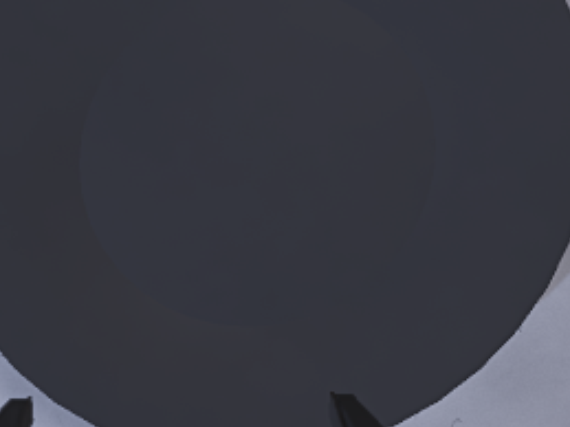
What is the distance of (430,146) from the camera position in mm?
261

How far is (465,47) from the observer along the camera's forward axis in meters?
0.245

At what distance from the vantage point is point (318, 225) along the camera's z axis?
0.264 meters

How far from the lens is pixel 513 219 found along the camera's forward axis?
0.869ft

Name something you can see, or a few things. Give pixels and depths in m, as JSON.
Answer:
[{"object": "plate", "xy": [260, 139], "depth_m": 0.249}]

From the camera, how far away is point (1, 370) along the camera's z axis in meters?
0.266

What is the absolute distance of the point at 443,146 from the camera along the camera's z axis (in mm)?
261
